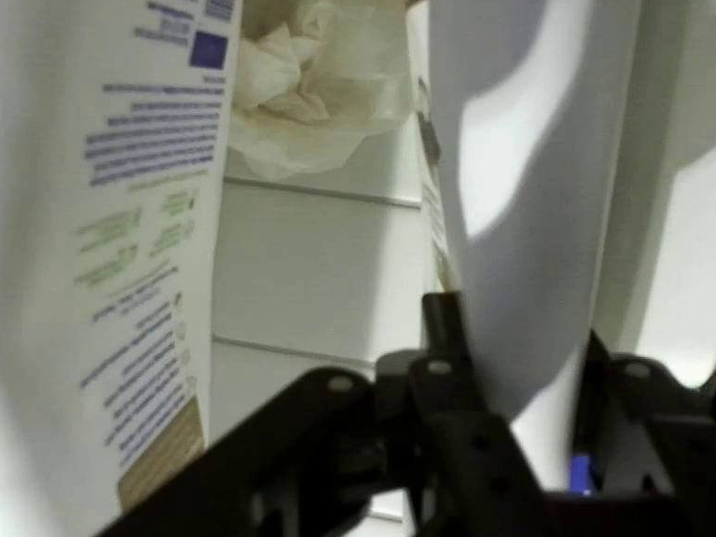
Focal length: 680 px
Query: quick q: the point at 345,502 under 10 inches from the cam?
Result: yes
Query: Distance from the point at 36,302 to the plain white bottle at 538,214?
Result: They're about 3.6 inches apart.
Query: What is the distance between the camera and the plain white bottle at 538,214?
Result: Approximately 5.1 inches.
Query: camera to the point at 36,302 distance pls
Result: Somewhere near 4.6 inches.
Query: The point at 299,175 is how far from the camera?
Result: Maybe 11.2 inches.
